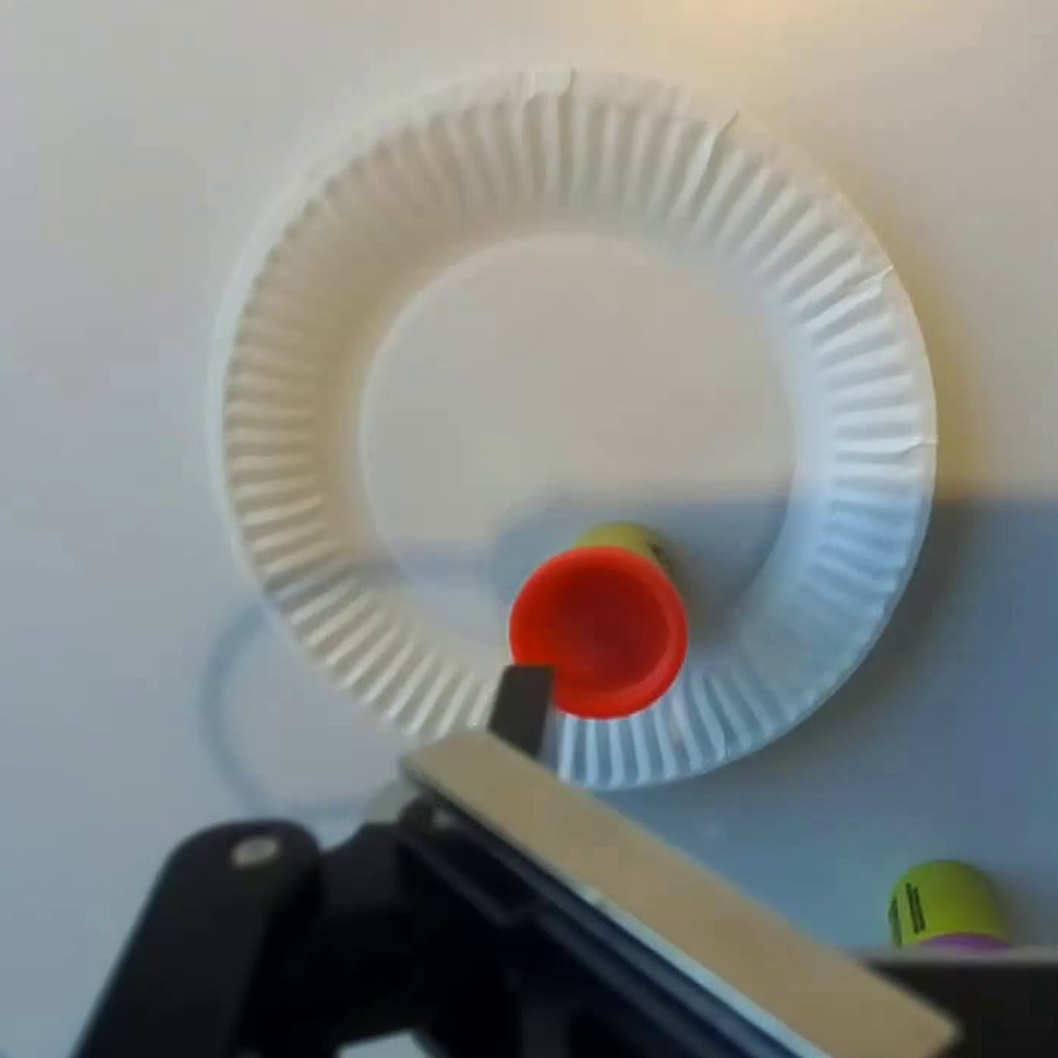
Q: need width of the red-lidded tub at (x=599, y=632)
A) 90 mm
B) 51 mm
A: B)
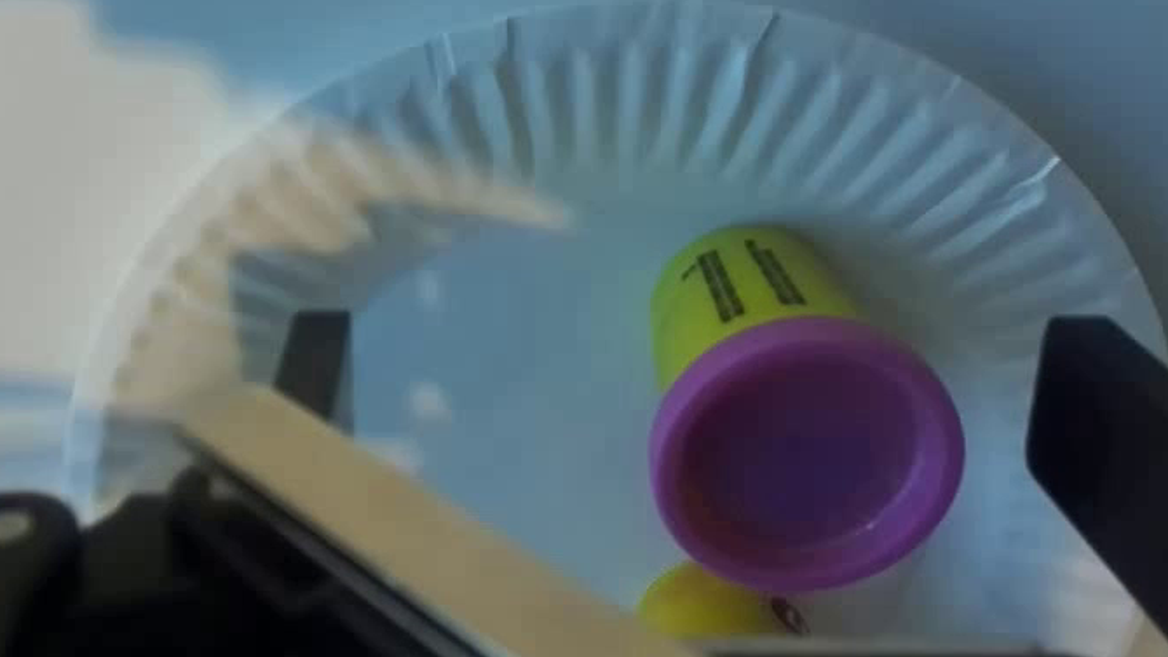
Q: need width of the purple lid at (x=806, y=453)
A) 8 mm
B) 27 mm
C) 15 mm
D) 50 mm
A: D)
